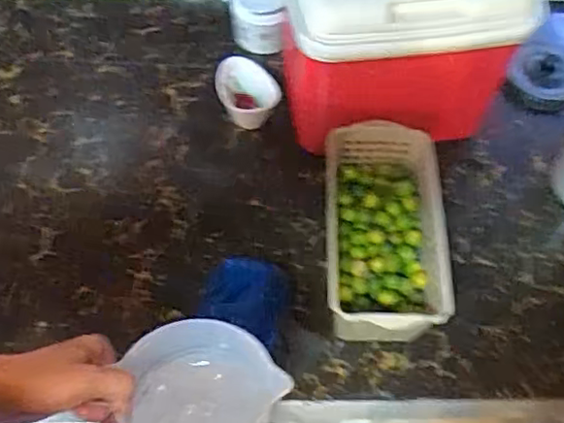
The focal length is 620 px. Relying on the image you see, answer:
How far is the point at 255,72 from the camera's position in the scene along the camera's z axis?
2.992ft

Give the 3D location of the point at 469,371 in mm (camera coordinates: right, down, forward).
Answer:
(231, 197, 754)

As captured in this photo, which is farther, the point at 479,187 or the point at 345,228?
the point at 479,187

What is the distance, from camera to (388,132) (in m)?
0.791

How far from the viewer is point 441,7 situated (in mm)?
700

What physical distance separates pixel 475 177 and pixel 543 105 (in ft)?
0.624

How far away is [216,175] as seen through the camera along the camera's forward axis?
91.2 cm

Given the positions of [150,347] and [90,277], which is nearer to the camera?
[150,347]

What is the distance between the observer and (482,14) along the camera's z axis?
0.714 meters

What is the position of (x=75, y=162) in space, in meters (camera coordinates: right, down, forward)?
(-0.305, -0.072, 0.915)

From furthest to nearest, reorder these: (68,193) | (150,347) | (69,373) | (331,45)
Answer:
(68,193)
(331,45)
(150,347)
(69,373)

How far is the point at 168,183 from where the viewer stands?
0.901 meters

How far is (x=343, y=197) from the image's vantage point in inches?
31.52

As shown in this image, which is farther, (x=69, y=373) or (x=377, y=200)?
(x=377, y=200)

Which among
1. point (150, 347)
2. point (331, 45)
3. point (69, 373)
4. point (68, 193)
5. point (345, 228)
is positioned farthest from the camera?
point (68, 193)

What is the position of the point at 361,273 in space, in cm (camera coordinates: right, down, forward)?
(9.8, 7.6, 75.5)

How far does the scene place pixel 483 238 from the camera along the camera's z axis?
0.854 meters

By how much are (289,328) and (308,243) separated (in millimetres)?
121

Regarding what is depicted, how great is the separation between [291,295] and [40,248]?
0.353 m

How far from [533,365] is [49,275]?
63.5 centimetres

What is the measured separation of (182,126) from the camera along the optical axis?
3.093 feet

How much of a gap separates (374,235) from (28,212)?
48.7 cm

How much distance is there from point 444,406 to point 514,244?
0.249m
